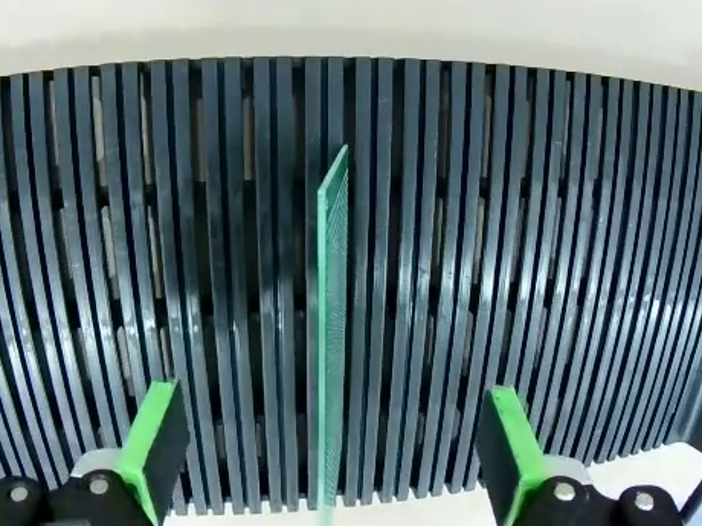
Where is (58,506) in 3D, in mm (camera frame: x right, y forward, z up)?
(-55, 86, -47)

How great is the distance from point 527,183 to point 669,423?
0.168 metres

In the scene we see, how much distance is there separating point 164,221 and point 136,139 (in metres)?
0.028

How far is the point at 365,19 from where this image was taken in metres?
0.178

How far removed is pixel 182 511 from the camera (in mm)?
206

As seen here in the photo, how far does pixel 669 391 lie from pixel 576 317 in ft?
0.273

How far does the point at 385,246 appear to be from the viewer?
18.2 cm

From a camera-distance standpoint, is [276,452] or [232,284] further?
[276,452]

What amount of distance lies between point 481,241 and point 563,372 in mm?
76

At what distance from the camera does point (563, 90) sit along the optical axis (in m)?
0.177

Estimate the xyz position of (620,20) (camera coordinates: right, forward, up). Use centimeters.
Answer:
(11.4, 19.3, 10.0)

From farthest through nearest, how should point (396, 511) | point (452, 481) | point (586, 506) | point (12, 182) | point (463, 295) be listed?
point (396, 511), point (452, 481), point (463, 295), point (12, 182), point (586, 506)

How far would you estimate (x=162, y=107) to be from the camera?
156 mm

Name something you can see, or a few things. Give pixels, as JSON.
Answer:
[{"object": "upright board", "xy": [331, 323]}]

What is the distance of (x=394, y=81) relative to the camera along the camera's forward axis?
170 mm

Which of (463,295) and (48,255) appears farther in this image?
(463,295)

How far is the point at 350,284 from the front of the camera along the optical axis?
0.619 ft

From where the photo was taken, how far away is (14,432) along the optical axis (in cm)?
18.0
